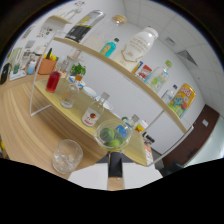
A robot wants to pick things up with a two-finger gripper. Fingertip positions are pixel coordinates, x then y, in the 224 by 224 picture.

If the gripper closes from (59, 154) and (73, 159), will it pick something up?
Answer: No

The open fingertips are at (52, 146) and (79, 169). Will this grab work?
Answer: Yes

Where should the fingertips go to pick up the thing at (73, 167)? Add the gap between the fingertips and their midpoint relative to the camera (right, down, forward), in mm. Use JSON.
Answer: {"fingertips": [[53, 146], [82, 164]], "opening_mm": 84, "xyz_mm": [-108, 105, 171]}

